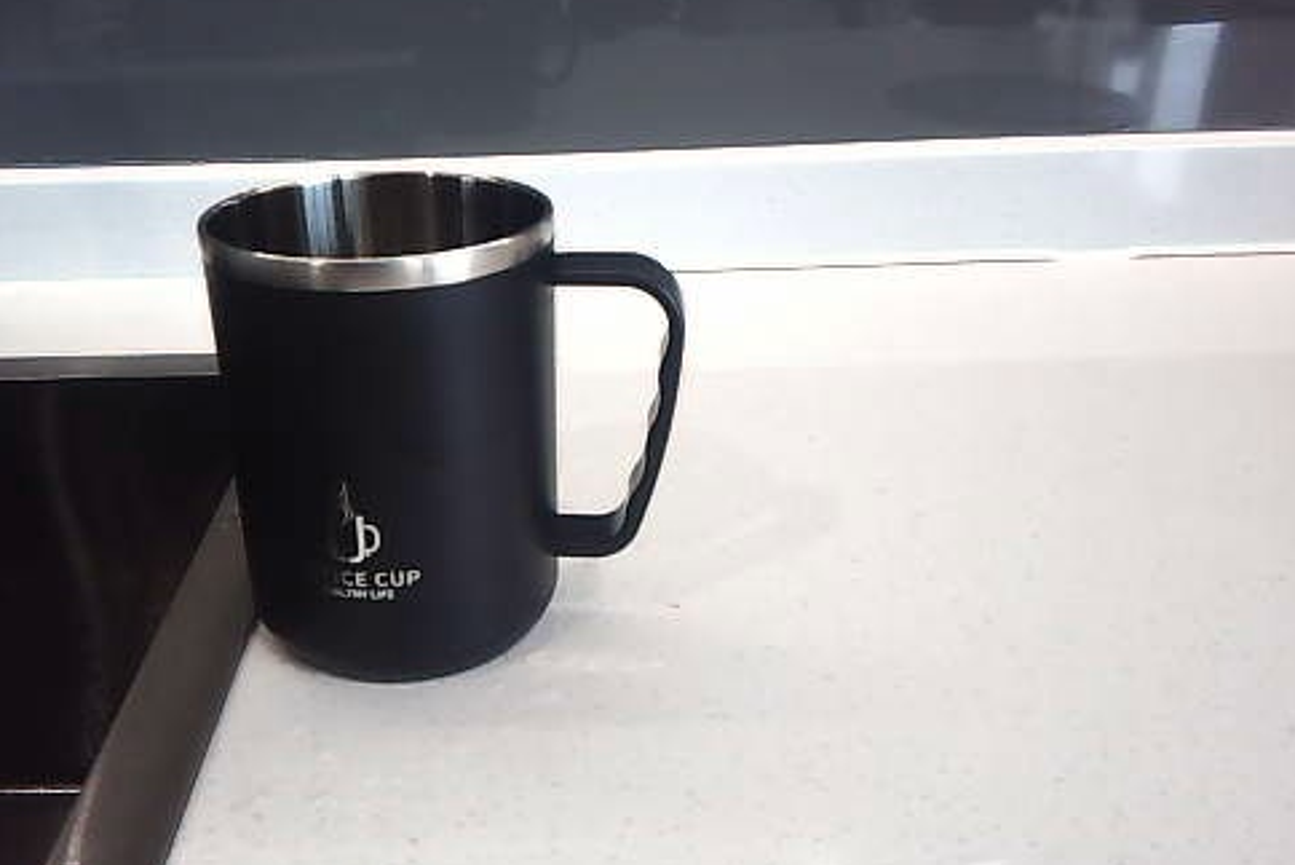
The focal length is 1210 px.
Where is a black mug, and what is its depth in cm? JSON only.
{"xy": [402, 435], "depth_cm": 25.3}
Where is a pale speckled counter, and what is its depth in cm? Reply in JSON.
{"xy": [919, 719], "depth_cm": 28.1}
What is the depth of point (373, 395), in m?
0.249
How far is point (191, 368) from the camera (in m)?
0.482
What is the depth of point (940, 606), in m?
0.323
